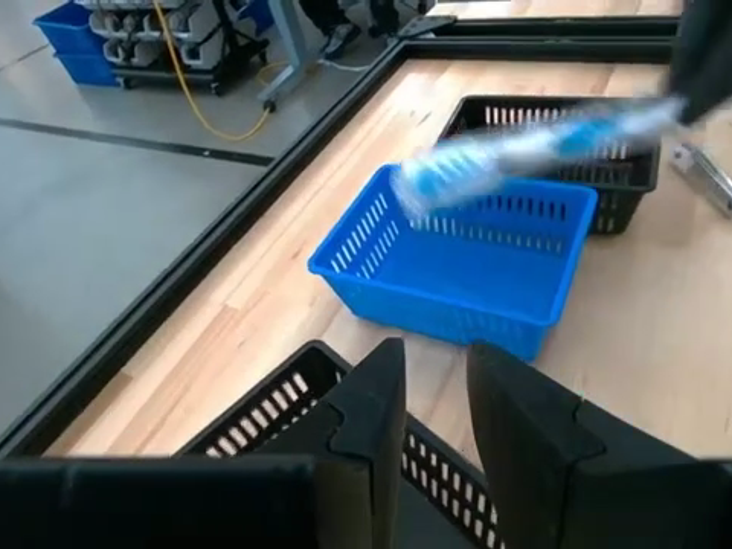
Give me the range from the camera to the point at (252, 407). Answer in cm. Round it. Roughly 25 centimeters
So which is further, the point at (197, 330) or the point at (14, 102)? The point at (14, 102)
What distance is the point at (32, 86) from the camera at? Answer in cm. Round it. Roughly 359 centimeters
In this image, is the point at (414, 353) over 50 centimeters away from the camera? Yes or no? No
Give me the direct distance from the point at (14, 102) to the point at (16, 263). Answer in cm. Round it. Roughly 195 centimeters
